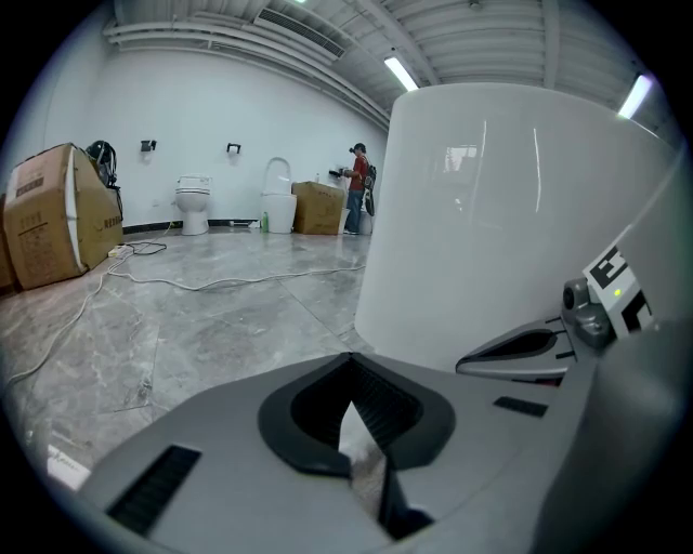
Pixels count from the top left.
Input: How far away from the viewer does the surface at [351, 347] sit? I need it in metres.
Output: 0.355 metres
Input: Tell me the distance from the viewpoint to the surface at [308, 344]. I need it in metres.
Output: 0.344 metres
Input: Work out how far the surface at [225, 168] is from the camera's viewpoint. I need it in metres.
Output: 1.586 metres
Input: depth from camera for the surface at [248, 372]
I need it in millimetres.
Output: 245 millimetres
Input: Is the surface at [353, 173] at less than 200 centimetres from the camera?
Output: nope
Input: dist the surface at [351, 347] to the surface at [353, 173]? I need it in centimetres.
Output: 270.2 centimetres
